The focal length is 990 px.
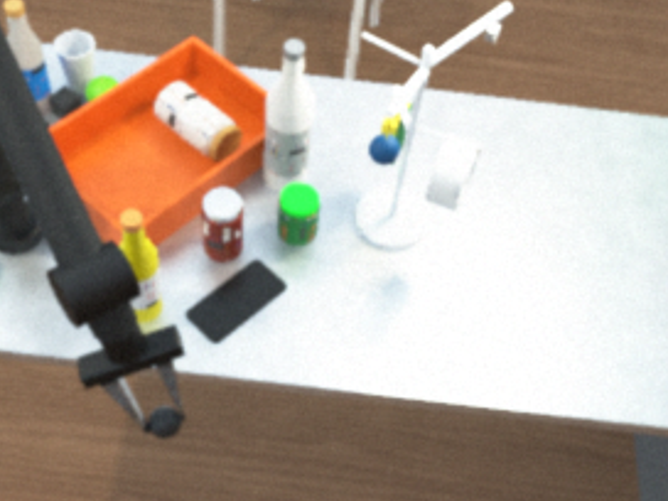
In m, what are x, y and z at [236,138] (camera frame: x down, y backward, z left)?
(-0.192, -1.701, 0.167)

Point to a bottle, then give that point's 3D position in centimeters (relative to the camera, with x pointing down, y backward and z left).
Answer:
[288, 124], at (-19.9, -156.0, 7.2)

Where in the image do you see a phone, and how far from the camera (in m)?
[236,300], 1.556 m

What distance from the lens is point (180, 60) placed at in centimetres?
179.2

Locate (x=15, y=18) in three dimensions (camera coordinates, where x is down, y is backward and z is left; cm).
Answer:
(-37.3, -158.5, 51.1)

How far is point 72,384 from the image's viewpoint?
2311mm

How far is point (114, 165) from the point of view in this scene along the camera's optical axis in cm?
169.9

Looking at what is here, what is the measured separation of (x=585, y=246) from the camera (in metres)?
1.687

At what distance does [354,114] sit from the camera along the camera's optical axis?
1820 millimetres

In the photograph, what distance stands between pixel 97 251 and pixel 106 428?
1.289 meters

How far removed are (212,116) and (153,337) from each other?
0.615 meters

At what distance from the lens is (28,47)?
163.1cm

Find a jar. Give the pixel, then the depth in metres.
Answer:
(298,214), 1.565 metres

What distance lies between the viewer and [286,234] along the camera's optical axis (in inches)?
63.49

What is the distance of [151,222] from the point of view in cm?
155.3
